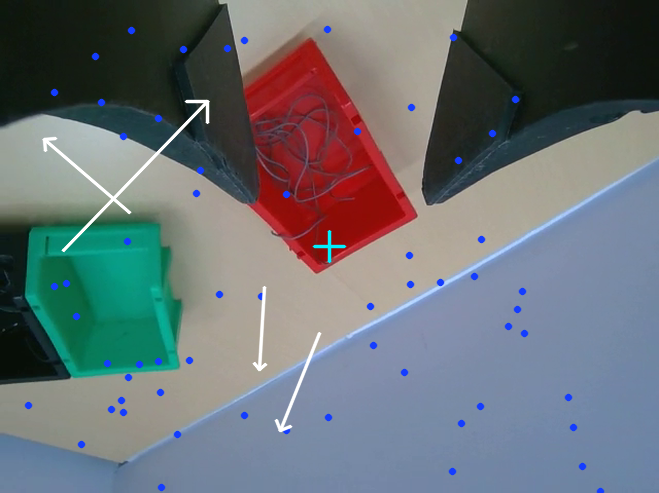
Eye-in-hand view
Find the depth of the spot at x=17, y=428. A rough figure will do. 642 mm.
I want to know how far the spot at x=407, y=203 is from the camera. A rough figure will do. 376 mm.
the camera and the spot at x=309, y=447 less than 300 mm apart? Nope.
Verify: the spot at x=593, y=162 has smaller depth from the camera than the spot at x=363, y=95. Nope.
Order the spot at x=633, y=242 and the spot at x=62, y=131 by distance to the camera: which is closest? The spot at x=62, y=131.
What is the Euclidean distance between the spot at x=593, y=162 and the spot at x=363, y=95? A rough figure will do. 311 mm.
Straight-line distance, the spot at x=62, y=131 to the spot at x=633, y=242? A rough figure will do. 609 mm.
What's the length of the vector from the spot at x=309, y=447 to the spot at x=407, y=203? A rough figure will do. 387 mm.
